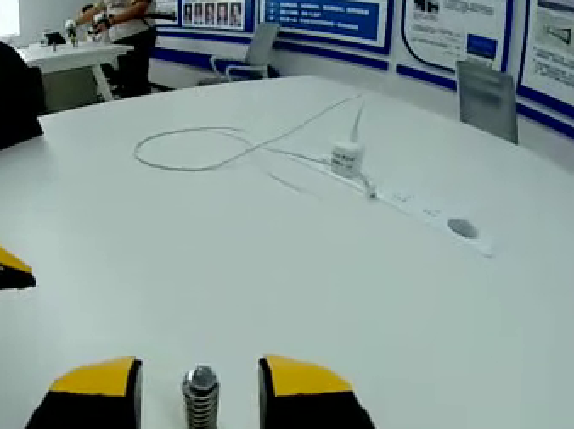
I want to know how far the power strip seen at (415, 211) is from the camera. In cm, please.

Looks like 40 cm.

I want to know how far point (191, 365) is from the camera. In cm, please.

Looks like 20 cm.

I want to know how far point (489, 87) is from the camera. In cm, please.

Looks like 123 cm.

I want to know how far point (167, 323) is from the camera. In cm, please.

Looks like 22 cm.

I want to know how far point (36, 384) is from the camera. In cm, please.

Looks like 15 cm.

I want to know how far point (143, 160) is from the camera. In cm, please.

Looks like 44 cm.

